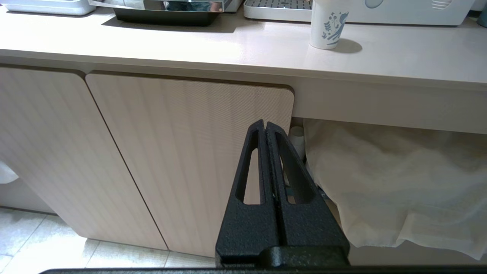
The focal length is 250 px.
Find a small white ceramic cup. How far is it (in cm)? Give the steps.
Position in the image: (330, 27)
Opposite edges: (311, 22), (344, 25)
Apparent size = √((344 - 311)² + (25 - 22)²) = 33 px
Physical size ≈ 5.6 cm
Depth = focal length · physical size / apparent size = 250 · 5.6 / 33 = 42.4 cm
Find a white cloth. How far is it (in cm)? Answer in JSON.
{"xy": [401, 176], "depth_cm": 68.7}
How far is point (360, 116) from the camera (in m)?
0.463
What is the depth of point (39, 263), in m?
1.040
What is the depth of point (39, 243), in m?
1.097
